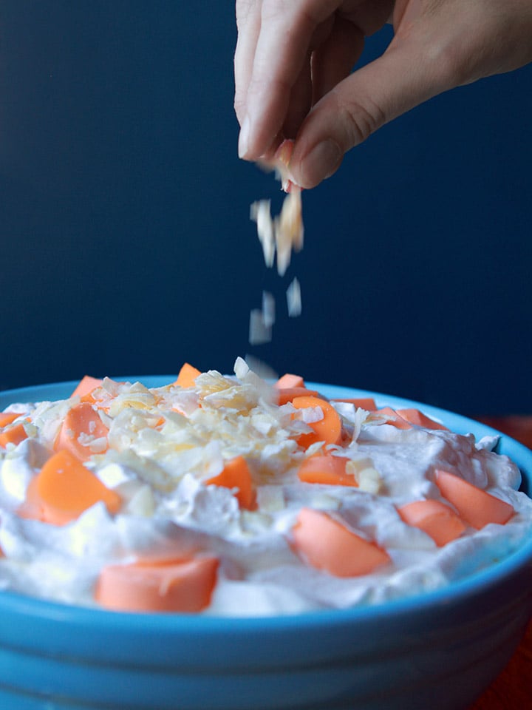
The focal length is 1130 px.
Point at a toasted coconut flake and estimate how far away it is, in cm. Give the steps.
Pixel: (264, 228)
Endpoints: (258, 200), (271, 265)
Span in the image = √((271 − 258)² + (265 − 200)²) = 66 px
Physical span ≈ 2.1 cm
Depth = focal length × physical span ÷ span in the image = 1130 × 2.1 ÷ 66 = 36.0 cm
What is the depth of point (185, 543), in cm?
25.2
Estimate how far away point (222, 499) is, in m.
0.266
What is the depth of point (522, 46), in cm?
36.3
